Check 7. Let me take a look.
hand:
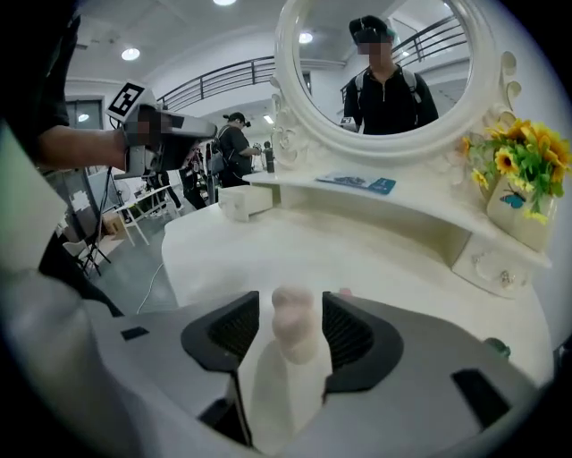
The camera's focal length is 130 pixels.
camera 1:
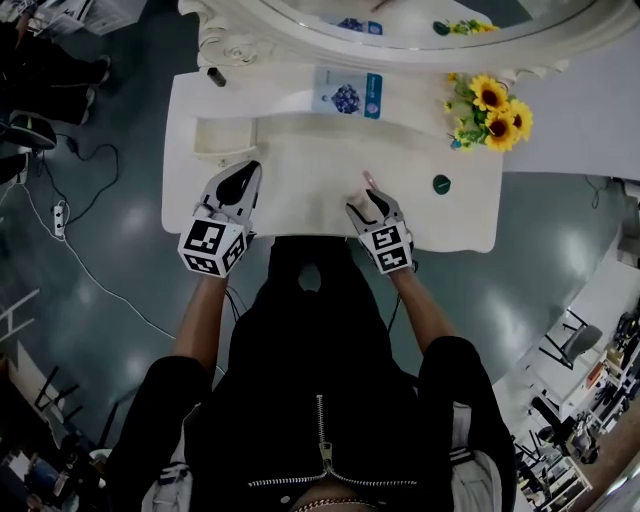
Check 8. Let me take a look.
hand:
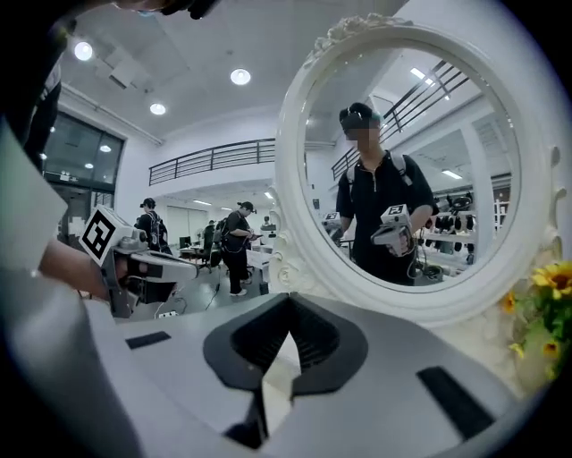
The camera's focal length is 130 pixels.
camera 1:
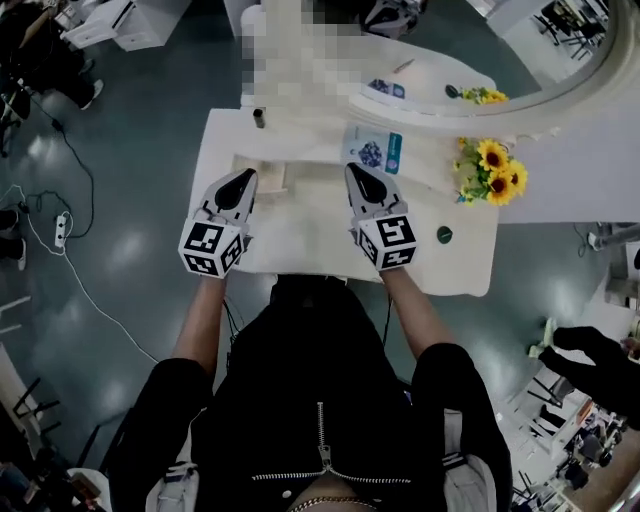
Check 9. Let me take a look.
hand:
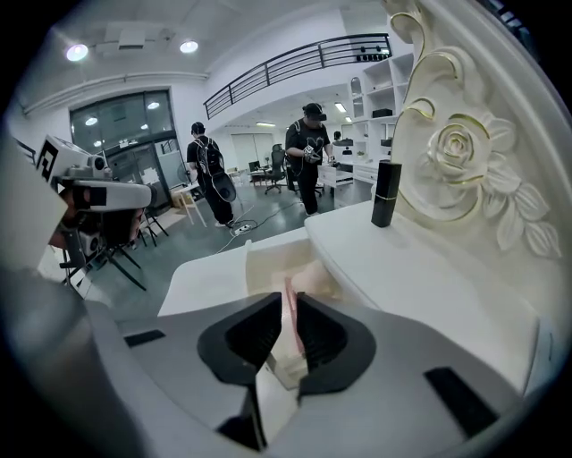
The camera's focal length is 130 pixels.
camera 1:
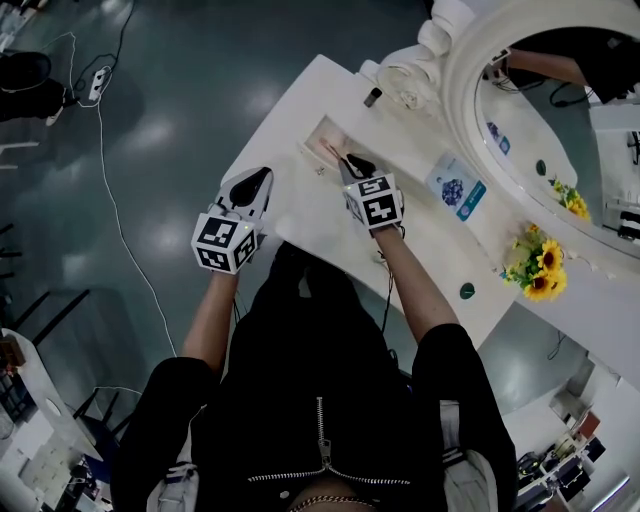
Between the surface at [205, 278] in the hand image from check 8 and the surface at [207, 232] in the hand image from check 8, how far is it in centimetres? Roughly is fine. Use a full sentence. Measured point to point, the surface at [207, 232] in the hand image from check 8 and the surface at [205, 278] in the hand image from check 8 are 113 centimetres apart.
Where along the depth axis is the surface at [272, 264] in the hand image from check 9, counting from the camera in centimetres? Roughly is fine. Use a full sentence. Measured from the camera, the surface at [272, 264] in the hand image from check 9 is 19 centimetres away.
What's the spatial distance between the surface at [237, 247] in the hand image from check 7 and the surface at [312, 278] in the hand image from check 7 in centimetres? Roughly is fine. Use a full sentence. Measured in 3D, the distance from the surface at [237, 247] in the hand image from check 7 to the surface at [312, 278] in the hand image from check 7 is 15 centimetres.
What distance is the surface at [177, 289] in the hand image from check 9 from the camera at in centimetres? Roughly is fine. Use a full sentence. The estimated depth of the surface at [177, 289] in the hand image from check 9 from the camera is 21 centimetres.
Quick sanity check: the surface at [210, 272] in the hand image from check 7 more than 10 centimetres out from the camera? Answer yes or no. yes
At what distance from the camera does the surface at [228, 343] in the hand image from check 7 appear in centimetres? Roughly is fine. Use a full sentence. The surface at [228, 343] in the hand image from check 7 sits 7 centimetres from the camera.
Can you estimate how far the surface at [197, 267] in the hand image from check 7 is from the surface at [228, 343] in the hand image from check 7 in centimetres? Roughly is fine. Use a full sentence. A string stretched from the surface at [228, 343] in the hand image from check 7 to the surface at [197, 267] in the hand image from check 7 would measure 18 centimetres.
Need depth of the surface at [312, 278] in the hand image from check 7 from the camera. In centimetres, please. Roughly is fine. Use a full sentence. Seen from the camera, the surface at [312, 278] in the hand image from check 7 lies at a depth of 17 centimetres.
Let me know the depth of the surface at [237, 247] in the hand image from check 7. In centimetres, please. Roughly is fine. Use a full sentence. The distance from the camera to the surface at [237, 247] in the hand image from check 7 is 25 centimetres.
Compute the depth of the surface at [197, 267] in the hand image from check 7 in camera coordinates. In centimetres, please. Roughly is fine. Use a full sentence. The surface at [197, 267] in the hand image from check 7 appears at a camera distance of 20 centimetres.
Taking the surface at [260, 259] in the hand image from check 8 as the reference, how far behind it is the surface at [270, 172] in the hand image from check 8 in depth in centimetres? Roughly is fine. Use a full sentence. The depth offset of the surface at [270, 172] in the hand image from check 8 relative to the surface at [260, 259] in the hand image from check 8 is 195 centimetres.
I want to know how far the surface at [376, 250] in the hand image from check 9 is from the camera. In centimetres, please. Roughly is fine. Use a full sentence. The surface at [376, 250] in the hand image from check 9 sits 12 centimetres from the camera.
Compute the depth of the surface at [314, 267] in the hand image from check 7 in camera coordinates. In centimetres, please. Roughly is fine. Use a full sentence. The distance between the camera and the surface at [314, 267] in the hand image from check 7 comes out to 19 centimetres.
